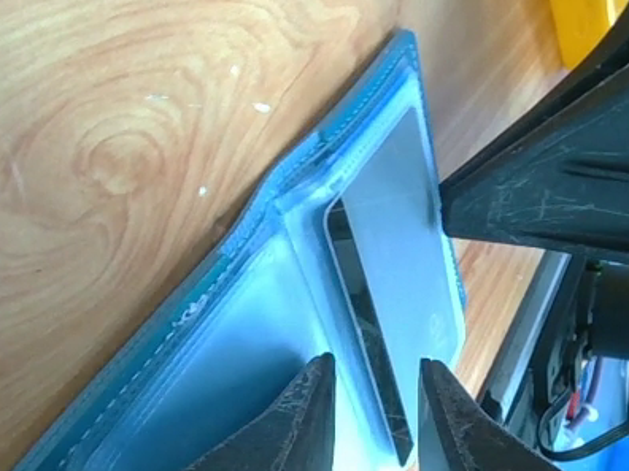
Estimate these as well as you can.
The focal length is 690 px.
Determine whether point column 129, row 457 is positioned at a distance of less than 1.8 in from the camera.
No.
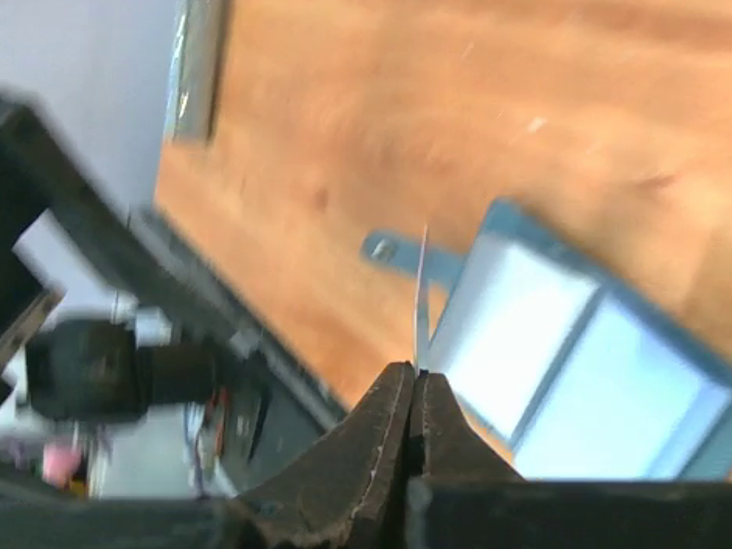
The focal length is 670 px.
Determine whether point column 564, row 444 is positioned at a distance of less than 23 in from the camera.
Yes.
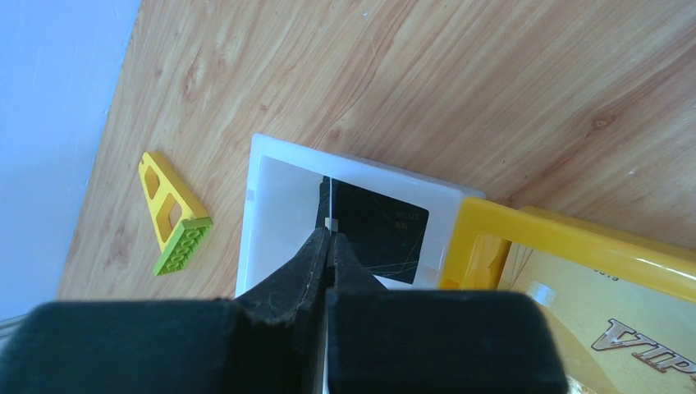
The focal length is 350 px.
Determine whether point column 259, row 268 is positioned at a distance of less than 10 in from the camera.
Yes.
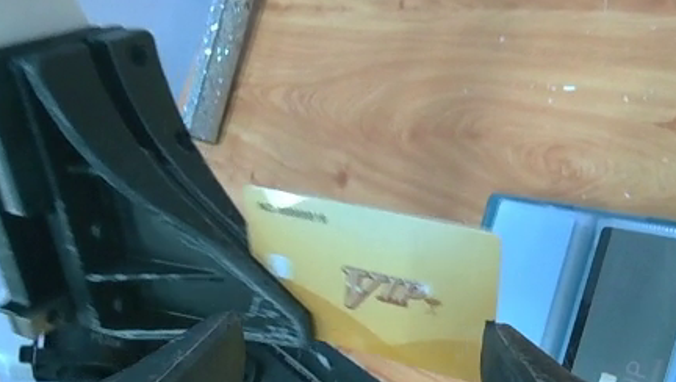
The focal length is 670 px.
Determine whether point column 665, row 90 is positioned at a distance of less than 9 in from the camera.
No.
